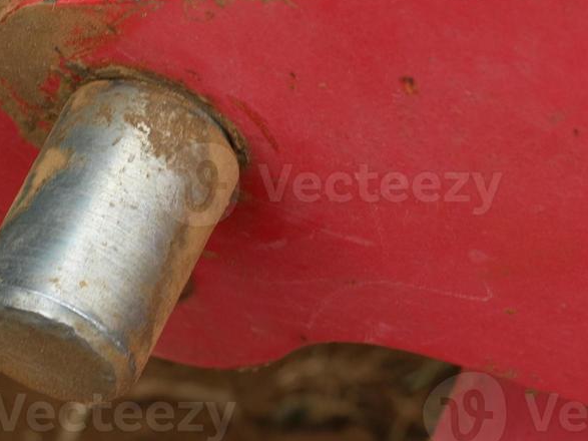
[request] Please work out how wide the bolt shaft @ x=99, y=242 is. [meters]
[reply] about 0.027 meters
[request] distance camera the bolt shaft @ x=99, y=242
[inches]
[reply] about 14.5 inches
